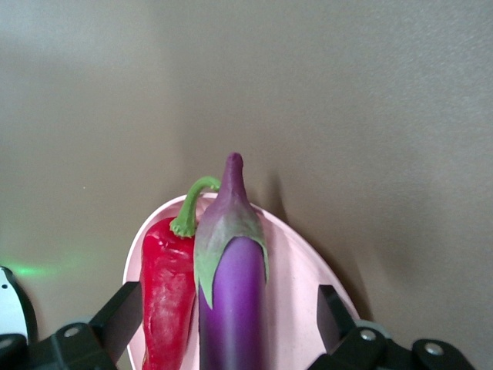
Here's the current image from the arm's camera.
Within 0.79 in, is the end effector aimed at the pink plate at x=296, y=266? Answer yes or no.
No
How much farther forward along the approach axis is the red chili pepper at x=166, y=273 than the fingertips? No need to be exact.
About 3 cm.
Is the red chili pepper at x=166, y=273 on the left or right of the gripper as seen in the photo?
From what I can see, left.
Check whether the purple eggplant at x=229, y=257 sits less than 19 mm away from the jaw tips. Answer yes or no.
No
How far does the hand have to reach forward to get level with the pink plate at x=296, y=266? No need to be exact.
Roughly 1 cm.
